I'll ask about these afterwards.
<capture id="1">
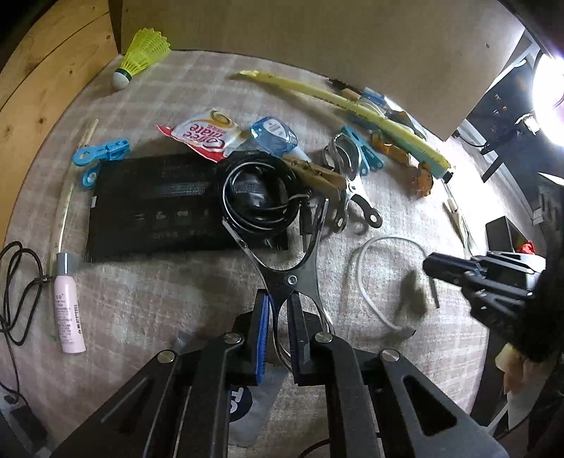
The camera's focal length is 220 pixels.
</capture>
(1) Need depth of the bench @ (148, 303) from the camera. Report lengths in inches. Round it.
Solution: 5
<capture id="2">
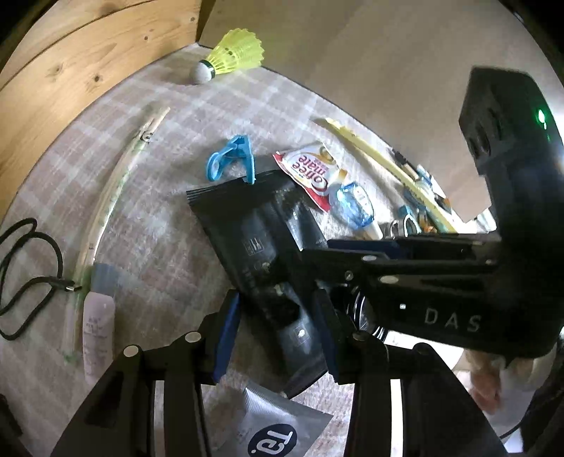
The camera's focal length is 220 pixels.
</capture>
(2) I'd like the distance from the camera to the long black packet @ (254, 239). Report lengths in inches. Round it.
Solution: 5
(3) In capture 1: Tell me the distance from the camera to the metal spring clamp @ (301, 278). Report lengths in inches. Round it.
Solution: 5
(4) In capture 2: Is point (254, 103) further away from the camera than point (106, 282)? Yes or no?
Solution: Yes.
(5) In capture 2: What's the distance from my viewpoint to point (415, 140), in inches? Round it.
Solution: 10
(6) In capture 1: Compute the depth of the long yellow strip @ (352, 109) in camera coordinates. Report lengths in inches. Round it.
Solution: 8
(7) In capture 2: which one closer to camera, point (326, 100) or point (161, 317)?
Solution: point (161, 317)
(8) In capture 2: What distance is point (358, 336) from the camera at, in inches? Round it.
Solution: 3
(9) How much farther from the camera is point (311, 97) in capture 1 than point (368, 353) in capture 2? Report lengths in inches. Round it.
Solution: 6
